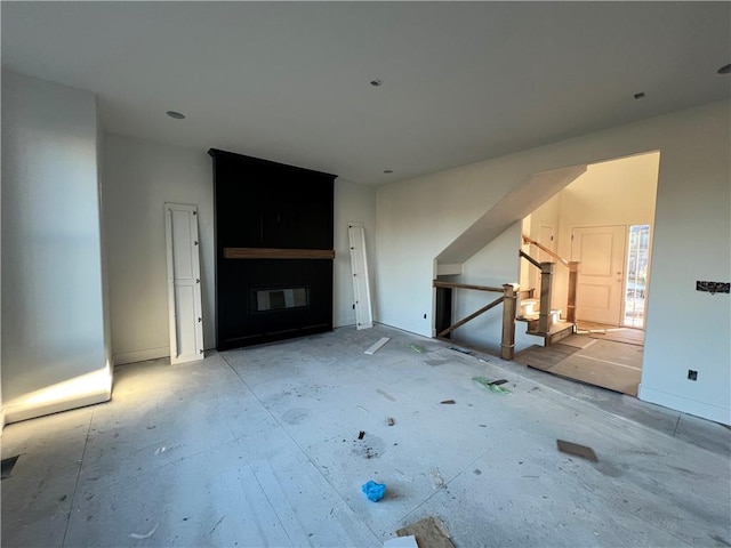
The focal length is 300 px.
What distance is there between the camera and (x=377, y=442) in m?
2.19

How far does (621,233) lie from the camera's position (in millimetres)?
6109

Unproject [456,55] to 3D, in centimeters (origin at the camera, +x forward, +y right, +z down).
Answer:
(200, 61, -147)

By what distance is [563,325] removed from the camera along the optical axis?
5.44 m

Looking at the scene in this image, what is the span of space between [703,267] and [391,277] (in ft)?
13.1

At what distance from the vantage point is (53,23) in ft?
5.84

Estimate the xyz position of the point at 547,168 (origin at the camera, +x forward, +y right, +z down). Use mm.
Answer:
(3527, 2160, -1253)

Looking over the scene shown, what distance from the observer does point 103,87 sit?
2479mm

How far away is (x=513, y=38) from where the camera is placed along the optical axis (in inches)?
72.1

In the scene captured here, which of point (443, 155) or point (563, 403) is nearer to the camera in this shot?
point (563, 403)

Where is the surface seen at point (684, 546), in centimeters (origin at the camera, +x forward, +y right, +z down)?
(144, 154, 131)

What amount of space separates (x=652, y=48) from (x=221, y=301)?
188 inches

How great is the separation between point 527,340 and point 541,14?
460 cm

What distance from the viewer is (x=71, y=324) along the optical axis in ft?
8.36

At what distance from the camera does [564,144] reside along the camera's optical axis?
3371 mm

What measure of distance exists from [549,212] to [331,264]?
4.90 m

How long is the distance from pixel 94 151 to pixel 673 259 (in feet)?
17.3

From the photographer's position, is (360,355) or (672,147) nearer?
(672,147)

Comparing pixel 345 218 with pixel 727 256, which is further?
pixel 345 218

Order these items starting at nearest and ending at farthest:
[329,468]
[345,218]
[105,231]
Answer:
[329,468] < [105,231] < [345,218]

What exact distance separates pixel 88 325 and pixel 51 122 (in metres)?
1.70

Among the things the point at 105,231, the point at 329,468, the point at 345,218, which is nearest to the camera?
the point at 329,468

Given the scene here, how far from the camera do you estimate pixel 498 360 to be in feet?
13.1
